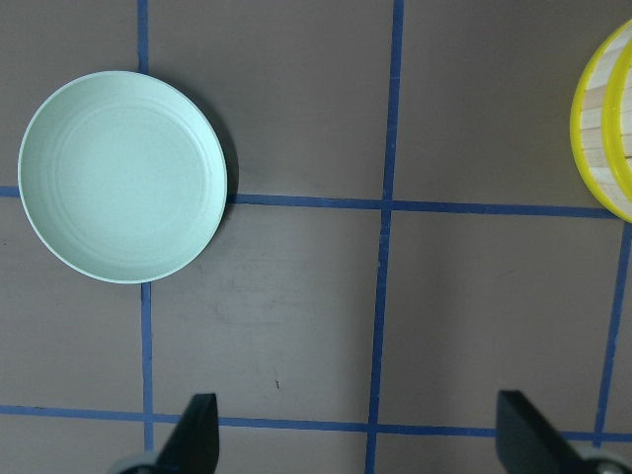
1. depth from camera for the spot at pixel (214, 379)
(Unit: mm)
487 mm
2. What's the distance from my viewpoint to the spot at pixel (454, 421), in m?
0.488 m
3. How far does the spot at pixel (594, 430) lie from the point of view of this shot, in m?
0.487 m
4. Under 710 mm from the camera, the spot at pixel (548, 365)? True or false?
true
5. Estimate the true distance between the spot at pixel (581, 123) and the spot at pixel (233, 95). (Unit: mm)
330 mm
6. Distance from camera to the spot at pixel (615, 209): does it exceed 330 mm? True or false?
true
